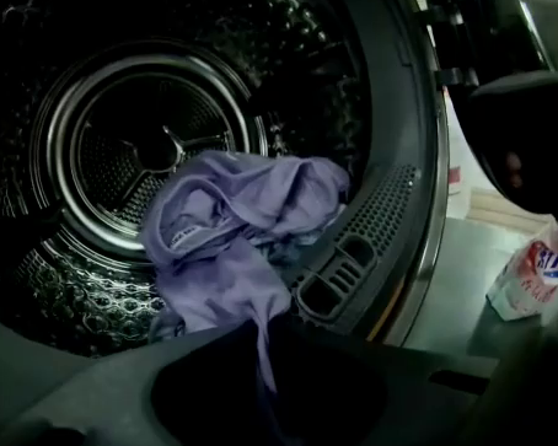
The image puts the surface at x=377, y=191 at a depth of 7.5 inches.
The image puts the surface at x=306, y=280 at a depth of 5.3 inches.
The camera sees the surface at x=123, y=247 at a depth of 13.8 inches.
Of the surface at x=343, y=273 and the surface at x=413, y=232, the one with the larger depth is the surface at x=413, y=232.
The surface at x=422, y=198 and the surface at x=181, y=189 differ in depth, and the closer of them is the surface at x=181, y=189.
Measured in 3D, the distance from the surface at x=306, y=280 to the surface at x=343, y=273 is 1.2 inches.
